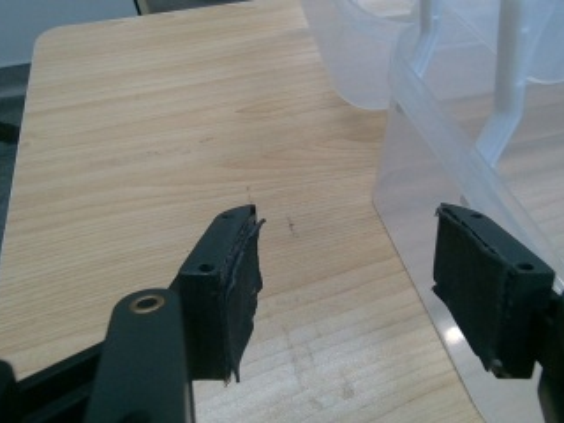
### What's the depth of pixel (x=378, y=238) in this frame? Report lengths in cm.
Roughly 23.4 centimeters.

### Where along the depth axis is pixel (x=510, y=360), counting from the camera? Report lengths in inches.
Depth: 2.9 inches.

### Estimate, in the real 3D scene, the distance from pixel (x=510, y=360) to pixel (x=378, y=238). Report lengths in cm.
Around 16.0 centimeters.

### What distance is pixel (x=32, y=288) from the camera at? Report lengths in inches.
8.8 inches, roughly.

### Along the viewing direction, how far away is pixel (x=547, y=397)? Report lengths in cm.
6.6 centimeters or so.

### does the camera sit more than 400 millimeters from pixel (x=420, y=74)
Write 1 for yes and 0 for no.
0

